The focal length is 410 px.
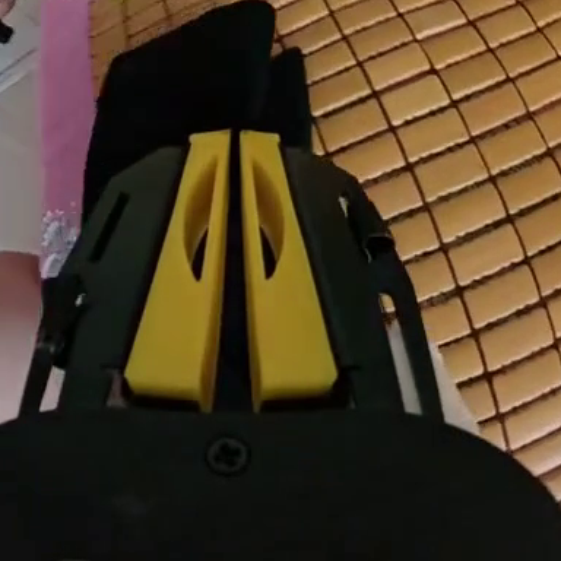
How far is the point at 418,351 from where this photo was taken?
0.074m

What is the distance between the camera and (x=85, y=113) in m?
0.236

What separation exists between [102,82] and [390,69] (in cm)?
18.9

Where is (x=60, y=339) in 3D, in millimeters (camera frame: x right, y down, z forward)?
(-38, 13, 67)

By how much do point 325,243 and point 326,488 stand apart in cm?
4.7

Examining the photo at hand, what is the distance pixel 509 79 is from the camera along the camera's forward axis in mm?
176

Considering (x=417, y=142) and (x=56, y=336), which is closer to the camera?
(x=56, y=336)

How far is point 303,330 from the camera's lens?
0.074 meters

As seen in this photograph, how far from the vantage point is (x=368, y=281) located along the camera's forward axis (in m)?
0.080

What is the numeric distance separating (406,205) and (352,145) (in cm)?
4.2

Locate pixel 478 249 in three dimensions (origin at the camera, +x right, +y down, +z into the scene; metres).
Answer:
(0.092, -0.010, 0.183)

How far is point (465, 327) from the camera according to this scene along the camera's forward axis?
0.185 meters

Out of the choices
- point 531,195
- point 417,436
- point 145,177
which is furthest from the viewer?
point 531,195

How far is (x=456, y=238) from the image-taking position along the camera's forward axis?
0.186 metres

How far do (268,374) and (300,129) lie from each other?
0.539 ft

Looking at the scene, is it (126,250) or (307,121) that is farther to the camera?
(307,121)

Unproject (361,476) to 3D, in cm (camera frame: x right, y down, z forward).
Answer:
(1.1, 2.7, 5.4)

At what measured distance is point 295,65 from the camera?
204 mm

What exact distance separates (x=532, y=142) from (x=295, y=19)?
0.498ft

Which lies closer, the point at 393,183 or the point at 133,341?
the point at 133,341

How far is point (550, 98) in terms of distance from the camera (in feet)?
0.558

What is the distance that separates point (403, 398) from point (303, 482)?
25 millimetres

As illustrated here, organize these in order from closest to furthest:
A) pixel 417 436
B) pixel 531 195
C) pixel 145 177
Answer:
pixel 417 436 < pixel 145 177 < pixel 531 195
